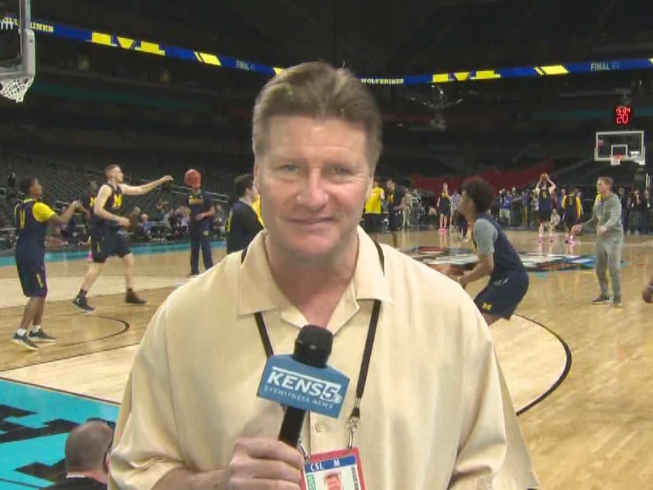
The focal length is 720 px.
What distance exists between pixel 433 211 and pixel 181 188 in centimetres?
1046

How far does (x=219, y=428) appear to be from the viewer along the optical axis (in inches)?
50.1

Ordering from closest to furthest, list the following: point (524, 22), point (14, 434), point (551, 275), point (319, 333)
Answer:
point (319, 333)
point (14, 434)
point (551, 275)
point (524, 22)

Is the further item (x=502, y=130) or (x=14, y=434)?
(x=502, y=130)

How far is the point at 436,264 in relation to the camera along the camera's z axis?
13.3m

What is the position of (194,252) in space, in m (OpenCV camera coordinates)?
(-2.12, 0.12, 11.60)

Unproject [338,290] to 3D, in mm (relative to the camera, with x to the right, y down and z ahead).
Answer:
(23, 88, 1382)

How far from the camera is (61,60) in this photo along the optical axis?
2841 cm

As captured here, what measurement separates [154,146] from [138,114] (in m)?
1.69

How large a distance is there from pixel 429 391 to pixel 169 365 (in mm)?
478

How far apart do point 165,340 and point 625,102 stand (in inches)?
1224

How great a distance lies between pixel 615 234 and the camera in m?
9.09

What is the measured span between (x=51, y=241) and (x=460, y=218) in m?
12.7

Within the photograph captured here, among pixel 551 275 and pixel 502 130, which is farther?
pixel 502 130

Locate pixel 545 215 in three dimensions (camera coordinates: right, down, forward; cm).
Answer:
(629, -84, 2039)

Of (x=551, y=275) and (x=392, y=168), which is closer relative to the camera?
(x=551, y=275)

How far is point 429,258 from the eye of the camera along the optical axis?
14572 millimetres

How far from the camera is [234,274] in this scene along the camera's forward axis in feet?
4.58

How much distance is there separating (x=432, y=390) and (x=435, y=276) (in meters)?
0.25

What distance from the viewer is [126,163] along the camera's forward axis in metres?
29.6

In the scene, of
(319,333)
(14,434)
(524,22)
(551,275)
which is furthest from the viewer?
(524,22)

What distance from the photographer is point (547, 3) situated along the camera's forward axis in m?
33.2

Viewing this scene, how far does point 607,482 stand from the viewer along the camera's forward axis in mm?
3813
